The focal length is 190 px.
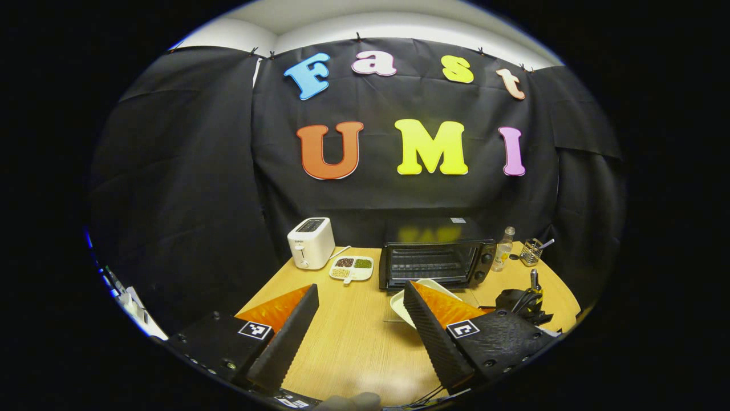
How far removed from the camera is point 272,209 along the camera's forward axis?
2.887 ft

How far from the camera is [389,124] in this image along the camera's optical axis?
74.9cm

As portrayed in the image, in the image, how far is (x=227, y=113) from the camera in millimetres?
538

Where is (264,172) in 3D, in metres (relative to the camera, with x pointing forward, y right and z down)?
(0.793, -0.488, -0.208)

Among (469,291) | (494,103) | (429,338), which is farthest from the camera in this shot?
(494,103)

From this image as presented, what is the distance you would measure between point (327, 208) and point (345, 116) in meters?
0.514

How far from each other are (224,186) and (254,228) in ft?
0.932

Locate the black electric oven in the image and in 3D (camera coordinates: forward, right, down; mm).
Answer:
[434,260], at (592, 255, 204)

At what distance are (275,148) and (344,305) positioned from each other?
0.805m

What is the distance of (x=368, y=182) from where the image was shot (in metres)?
0.818

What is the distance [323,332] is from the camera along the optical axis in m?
0.359

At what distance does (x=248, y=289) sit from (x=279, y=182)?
26.07 inches

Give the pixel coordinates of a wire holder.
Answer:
(531, 251)

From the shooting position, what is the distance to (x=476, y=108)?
67.0 cm

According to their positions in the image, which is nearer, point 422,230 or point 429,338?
point 429,338

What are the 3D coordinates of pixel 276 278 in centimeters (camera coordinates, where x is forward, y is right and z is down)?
(58.0, -32.2, 29.0)

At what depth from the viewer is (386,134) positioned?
76.2 cm

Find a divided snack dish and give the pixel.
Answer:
(352, 267)

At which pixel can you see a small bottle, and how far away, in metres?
(503, 248), 0.490 metres

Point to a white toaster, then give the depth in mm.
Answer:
(311,242), 602 mm

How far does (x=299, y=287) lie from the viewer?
53.9 centimetres

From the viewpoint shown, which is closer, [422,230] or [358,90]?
[422,230]
